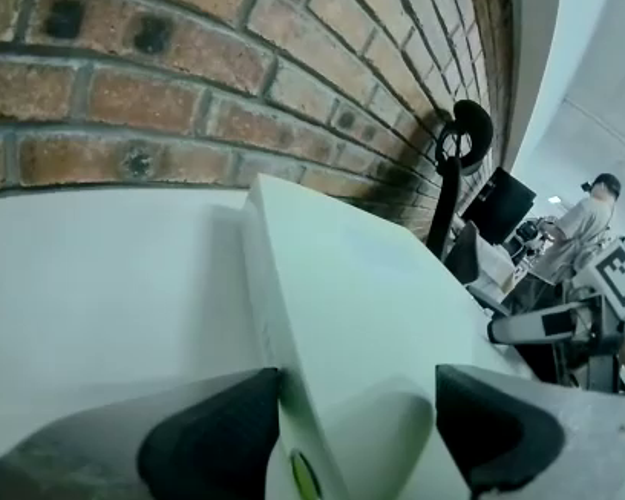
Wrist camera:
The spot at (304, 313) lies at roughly 117 millimeters from the camera.
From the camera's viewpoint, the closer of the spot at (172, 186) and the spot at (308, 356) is the spot at (308, 356).
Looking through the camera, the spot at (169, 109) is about 196 millimeters away.
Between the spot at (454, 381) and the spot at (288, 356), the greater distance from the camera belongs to the spot at (288, 356).
